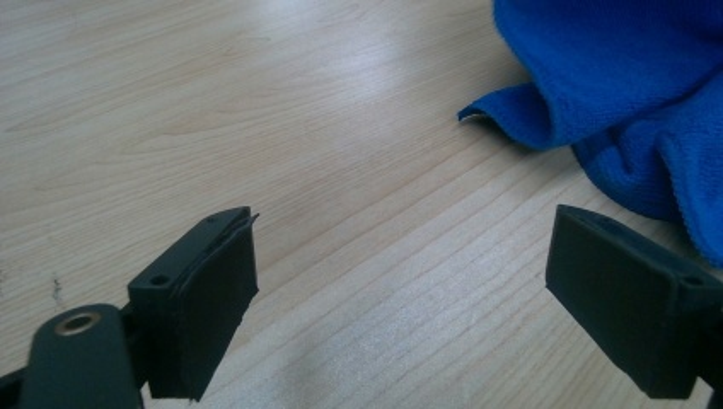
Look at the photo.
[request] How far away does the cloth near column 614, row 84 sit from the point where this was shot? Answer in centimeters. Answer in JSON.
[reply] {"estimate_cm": 16}
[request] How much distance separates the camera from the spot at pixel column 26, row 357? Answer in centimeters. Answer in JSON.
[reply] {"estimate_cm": 13}
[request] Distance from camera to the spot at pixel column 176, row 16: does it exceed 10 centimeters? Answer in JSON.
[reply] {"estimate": true}
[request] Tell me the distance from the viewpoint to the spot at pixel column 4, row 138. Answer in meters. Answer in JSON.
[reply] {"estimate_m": 0.20}
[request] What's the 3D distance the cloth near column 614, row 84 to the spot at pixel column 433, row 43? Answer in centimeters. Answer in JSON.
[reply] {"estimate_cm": 11}
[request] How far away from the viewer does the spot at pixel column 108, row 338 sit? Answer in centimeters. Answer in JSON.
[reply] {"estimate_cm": 6}
